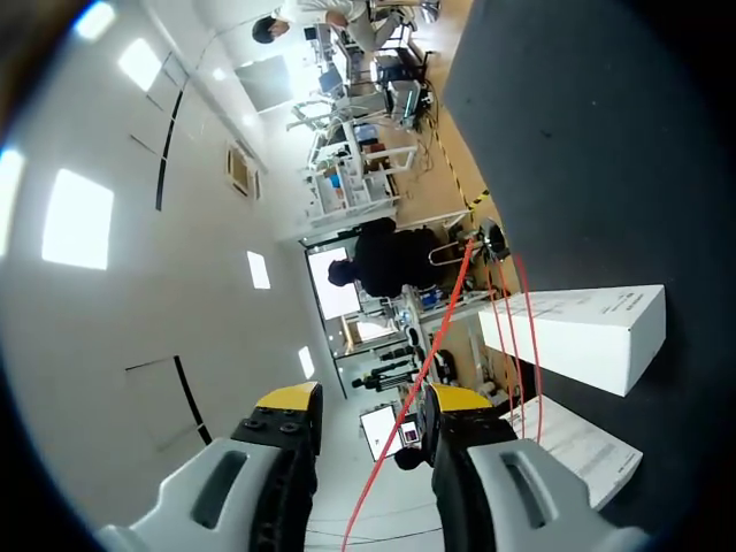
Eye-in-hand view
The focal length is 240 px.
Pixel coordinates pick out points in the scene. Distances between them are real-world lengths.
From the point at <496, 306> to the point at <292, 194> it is 5.0 meters.
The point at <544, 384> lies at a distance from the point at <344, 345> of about 6.1 meters.
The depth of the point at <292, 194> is 4.6 meters.
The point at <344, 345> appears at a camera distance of 6.1 meters.
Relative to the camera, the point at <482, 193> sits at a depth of 1.7 meters.
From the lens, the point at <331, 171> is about 4.4 meters away.
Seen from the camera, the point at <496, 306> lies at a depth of 0.3 meters.
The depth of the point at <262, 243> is 3.9 meters.
